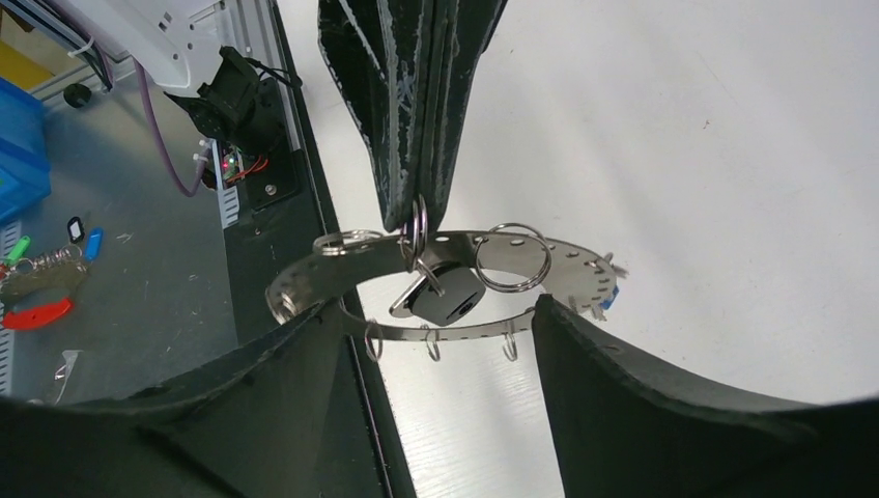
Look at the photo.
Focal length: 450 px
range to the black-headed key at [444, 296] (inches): 6
